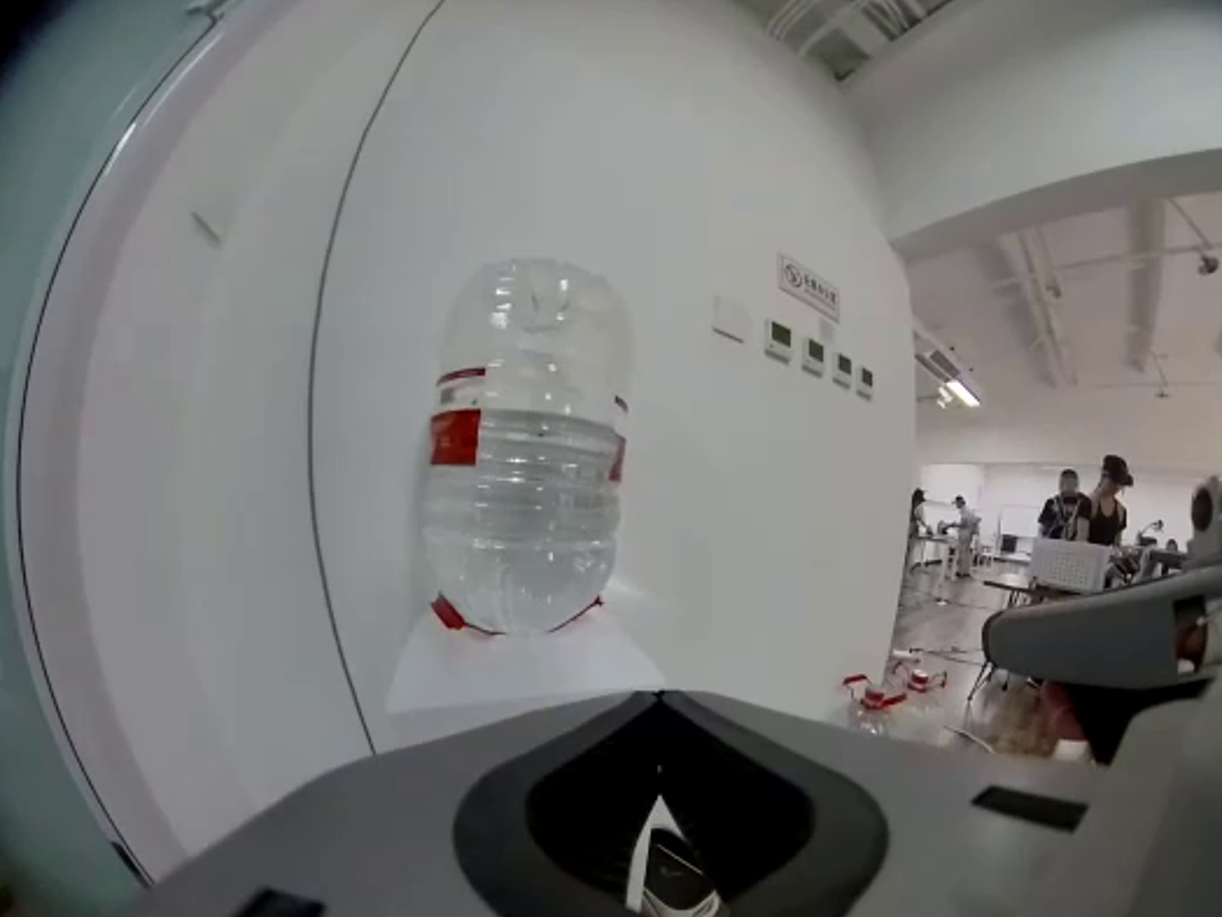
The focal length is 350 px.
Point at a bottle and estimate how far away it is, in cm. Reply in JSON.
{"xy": [523, 449], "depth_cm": 34.5}
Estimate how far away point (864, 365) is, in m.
1.004
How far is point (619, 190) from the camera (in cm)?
58.1
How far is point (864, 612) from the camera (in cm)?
109.6
